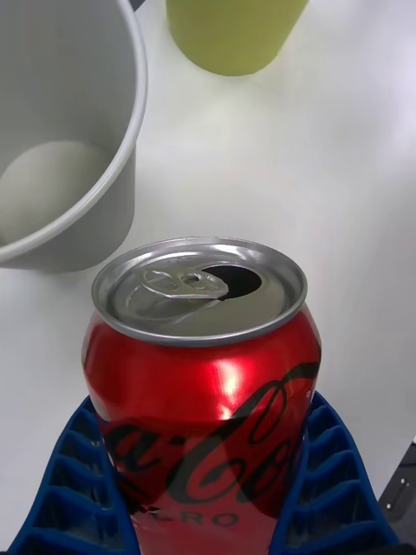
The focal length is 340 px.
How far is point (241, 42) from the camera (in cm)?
37.9
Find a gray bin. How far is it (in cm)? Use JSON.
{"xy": [61, 139], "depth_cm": 39.2}
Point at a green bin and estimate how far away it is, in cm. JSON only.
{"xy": [232, 30], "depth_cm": 36.2}
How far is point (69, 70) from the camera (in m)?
0.280
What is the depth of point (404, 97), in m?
0.472
